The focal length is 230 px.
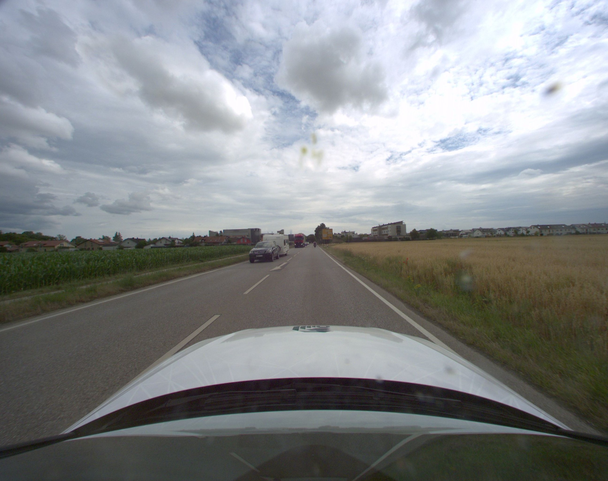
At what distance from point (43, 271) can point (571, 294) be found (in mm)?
18993

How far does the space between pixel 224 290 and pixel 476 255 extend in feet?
30.9

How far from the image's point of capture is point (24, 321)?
4921 millimetres

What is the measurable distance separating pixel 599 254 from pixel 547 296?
6037mm

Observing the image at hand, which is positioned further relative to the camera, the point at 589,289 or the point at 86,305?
the point at 86,305

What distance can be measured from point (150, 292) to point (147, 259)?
42.2 ft

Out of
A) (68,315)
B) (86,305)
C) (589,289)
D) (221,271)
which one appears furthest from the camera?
(221,271)

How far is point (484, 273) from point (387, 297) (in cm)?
228

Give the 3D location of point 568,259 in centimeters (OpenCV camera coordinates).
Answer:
(754, 58, 660)

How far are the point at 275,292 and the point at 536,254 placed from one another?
9841 millimetres

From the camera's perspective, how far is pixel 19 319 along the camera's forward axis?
5066 millimetres

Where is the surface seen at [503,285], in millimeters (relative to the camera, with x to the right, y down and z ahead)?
(4072, 952, 4741)

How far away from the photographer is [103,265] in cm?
1434

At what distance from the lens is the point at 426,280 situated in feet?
21.6

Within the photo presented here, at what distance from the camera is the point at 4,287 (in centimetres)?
978

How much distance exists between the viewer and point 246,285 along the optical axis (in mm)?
7981

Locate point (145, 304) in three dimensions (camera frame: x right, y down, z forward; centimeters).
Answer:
(-432, 169, 602)

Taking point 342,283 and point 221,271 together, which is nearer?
point 342,283

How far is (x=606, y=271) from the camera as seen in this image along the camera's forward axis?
4738mm

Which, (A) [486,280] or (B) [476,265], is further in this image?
(B) [476,265]

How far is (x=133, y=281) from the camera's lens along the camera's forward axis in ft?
27.7

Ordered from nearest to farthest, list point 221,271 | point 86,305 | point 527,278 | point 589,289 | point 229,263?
1. point 589,289
2. point 527,278
3. point 86,305
4. point 221,271
5. point 229,263

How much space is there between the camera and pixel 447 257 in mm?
8186
